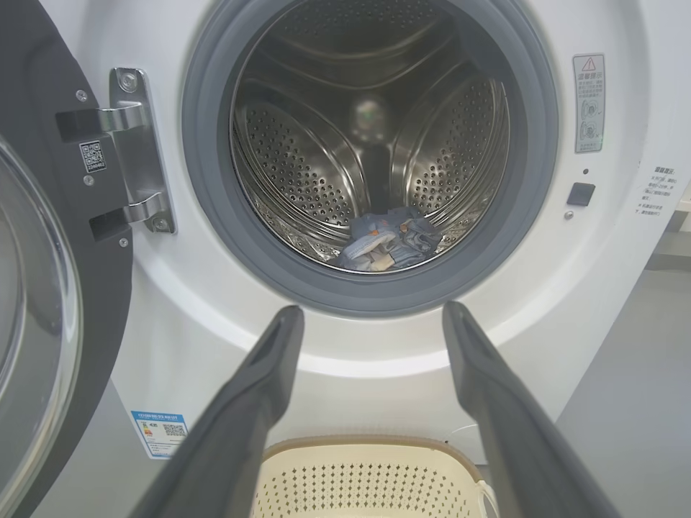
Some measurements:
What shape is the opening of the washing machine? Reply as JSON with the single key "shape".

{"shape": "round"}

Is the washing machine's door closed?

No, it's open.

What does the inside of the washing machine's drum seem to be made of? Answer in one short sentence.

It seems to be made of shiny metal.

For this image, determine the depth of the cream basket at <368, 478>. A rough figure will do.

46 cm

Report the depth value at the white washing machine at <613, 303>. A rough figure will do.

35 cm

